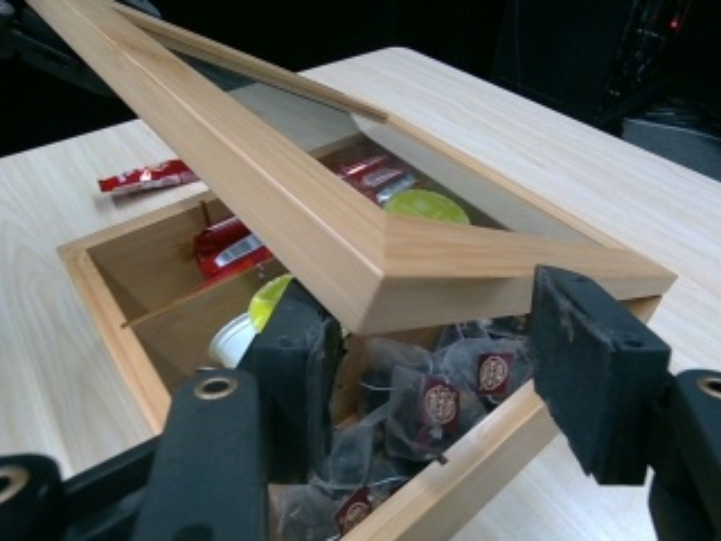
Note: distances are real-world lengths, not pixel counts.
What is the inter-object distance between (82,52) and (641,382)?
0.666ft

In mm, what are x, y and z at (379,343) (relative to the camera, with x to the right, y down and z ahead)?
(10, 35, 237)

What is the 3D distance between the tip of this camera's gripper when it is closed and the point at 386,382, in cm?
13.8

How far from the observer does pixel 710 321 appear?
0.324 m

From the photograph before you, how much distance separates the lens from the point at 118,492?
0.210 ft

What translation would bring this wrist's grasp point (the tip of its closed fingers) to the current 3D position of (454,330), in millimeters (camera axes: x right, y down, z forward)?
(34, 26, 149)

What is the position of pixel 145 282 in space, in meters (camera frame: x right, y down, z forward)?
(-0.130, 0.008, 0.305)

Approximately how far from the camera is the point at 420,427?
202 millimetres

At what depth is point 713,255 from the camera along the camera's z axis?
1.228 feet

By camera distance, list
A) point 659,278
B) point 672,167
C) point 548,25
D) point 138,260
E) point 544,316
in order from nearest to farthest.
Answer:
1. point 544,316
2. point 659,278
3. point 138,260
4. point 672,167
5. point 548,25

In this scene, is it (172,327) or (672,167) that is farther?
(672,167)

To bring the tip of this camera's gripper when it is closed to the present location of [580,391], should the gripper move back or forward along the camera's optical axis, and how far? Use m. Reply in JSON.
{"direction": "back", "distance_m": 0.035}

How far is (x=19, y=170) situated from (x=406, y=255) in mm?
510

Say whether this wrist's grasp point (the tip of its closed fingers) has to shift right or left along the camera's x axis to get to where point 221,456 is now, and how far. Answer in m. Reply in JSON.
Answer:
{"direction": "left", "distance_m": 0.032}

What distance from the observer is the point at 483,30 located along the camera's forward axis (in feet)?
5.401

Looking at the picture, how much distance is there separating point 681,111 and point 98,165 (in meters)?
2.202

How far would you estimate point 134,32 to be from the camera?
195 millimetres

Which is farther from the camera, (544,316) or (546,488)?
(546,488)

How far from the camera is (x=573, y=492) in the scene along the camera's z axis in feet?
0.800

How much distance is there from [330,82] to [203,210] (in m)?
0.374

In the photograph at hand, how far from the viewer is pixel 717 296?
34.2 cm

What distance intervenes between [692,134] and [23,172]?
213.5cm

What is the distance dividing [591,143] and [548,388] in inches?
19.44

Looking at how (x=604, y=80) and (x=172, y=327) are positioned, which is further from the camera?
(x=604, y=80)

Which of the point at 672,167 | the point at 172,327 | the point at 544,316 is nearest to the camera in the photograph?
the point at 544,316

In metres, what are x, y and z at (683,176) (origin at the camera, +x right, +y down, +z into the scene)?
(0.318, -0.092, 0.459)

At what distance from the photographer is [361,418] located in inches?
9.84
